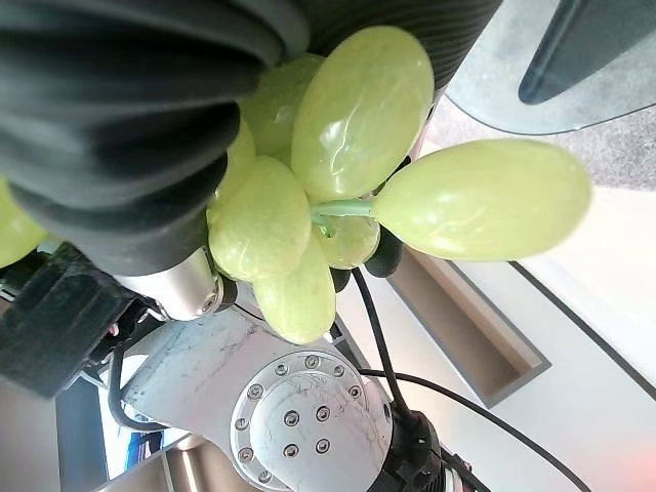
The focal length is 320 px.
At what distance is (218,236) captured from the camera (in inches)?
3.05

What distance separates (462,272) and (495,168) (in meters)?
1.601

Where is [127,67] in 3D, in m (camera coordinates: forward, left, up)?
(0.038, 0.022, 0.024)

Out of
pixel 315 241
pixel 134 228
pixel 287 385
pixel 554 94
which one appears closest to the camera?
pixel 134 228

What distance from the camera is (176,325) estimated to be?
135 millimetres

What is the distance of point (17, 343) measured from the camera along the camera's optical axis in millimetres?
97

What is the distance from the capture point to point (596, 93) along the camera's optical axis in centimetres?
47.6

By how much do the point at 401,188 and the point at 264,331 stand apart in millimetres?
94

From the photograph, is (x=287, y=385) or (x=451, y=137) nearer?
(x=287, y=385)

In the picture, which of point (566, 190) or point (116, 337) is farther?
point (116, 337)

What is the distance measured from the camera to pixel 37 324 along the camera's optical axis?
0.321 ft

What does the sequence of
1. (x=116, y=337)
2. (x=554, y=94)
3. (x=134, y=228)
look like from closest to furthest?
(x=134, y=228) < (x=116, y=337) < (x=554, y=94)

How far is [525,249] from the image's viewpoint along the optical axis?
0.229 ft

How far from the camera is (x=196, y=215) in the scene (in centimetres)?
6.8

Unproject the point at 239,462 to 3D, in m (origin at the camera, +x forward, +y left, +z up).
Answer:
(0.141, 0.033, -0.086)

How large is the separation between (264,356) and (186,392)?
0.115 feet

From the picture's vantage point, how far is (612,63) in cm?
43.3

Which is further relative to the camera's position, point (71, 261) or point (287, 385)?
point (287, 385)

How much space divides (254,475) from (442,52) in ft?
0.553

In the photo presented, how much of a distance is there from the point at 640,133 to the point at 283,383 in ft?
3.530

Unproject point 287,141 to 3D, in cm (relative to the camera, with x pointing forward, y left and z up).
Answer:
(8.7, 0.7, 3.3)

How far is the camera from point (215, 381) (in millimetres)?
139

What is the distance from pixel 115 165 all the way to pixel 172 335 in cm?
10.2
